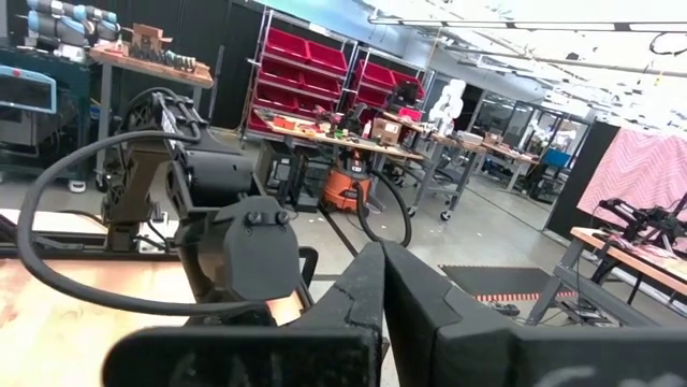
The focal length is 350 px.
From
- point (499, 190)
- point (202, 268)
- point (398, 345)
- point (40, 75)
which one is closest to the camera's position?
point (398, 345)

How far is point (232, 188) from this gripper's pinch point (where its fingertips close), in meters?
0.24

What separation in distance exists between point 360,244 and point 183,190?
2.71 m

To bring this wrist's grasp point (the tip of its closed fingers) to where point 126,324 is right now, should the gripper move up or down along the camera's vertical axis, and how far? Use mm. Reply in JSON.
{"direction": "down", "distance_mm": 198}

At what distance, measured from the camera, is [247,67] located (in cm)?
419.4

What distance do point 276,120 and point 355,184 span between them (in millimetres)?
932

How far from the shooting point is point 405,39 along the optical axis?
542.0cm

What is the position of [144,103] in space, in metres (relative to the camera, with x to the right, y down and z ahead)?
(-0.263, -0.120, 0.450)

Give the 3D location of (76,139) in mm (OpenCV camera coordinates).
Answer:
(-1902, -396, 2422)

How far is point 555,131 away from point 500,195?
133.8cm

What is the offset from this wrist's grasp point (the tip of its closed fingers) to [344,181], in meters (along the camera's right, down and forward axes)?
(-0.019, -0.151, 3.156)

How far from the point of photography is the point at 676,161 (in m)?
3.41

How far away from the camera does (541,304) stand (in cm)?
247.6

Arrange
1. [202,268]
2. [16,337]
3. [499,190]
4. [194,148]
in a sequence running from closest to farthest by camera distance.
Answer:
[202,268] → [194,148] → [16,337] → [499,190]

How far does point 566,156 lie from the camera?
5.78 meters

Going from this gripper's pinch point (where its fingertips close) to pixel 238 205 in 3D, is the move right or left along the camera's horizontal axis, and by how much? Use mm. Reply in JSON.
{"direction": "left", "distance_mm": 88}

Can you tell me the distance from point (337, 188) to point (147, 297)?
2687 millimetres

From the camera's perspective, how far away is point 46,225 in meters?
0.72

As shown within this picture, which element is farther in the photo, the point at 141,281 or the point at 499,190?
the point at 499,190

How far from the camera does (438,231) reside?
3.69 m

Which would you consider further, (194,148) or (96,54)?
(96,54)

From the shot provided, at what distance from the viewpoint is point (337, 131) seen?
3.40 m

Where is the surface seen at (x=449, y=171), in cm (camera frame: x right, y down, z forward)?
(139.0, -31.6, 460.7)

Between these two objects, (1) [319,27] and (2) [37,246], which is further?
(1) [319,27]

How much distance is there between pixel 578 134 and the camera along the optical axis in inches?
220.78

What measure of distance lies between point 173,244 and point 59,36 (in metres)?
2.11

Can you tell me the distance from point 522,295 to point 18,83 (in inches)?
150.48
